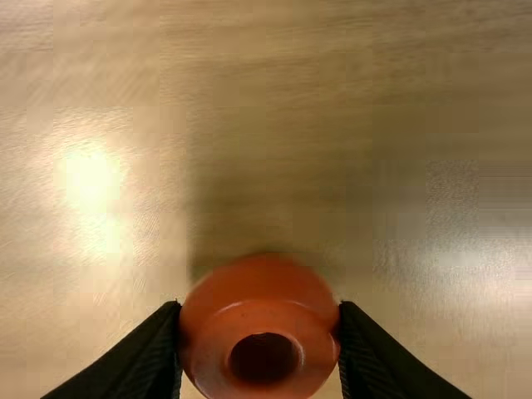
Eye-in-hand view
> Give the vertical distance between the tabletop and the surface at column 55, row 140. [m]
0.000
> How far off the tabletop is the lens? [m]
0.087
